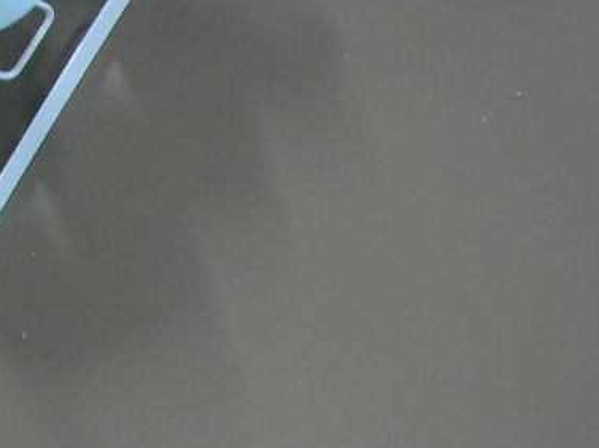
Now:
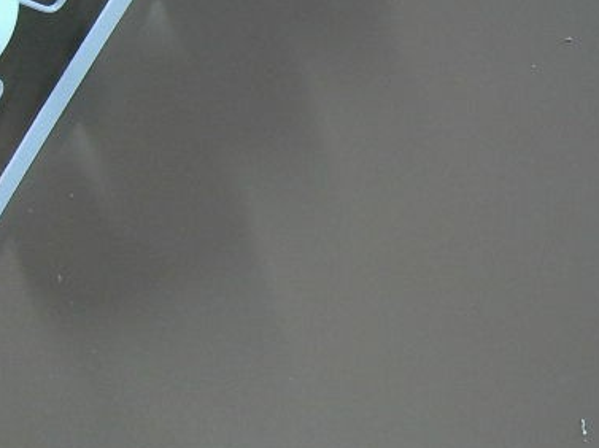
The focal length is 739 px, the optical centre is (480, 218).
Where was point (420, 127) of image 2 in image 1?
[374, 180]
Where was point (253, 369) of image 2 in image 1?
[216, 422]
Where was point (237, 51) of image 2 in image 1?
[194, 111]
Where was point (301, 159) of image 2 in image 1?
[258, 214]
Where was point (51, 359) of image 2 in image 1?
[17, 418]
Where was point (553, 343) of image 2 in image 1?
[509, 387]
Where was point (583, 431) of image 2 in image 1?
out of view
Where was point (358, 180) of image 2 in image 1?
[315, 233]
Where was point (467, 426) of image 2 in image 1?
out of view
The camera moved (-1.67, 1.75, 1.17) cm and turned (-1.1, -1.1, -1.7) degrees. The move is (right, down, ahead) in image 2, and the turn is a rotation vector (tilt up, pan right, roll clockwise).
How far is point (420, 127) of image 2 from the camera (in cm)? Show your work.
In image 1: (374, 180)
Lens distortion: small
With the camera's turn undone = (374, 180) rotated by (1.1, 1.1, 1.7) degrees = (390, 163)
Disparity in y = 163 − 127 = 36 px
Pixels from centre = 163 − 218 = -55 px
Depth = (focal length × move down − pixels from centre × move ahead) ÷ disparity = (739 × 1.75 − (-55) × 1.17) ÷ 36 = (1293.25 − (-64.35)) ÷ 36 = 1357.6 ÷ 36 = 37.7 cm
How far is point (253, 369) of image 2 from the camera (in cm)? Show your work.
In image 1: (216, 422)
Lens distortion: small
With the camera's turn undone = (216, 422) rotated by (1.1, 1.1, 1.7) degrees = (228, 398)
Disparity in y = 398 − 369 = 29 px
Pixels from centre = 398 − 218 = 180 px
Depth = (focal length × move down − pixels from centre × move ahead) ÷ disparity = (739 × 1.75 − 180 × 1.17) ÷ 29 = (1293.25 − 210.6) ÷ 29 = 1082.65 ÷ 29 = 37.3 cm
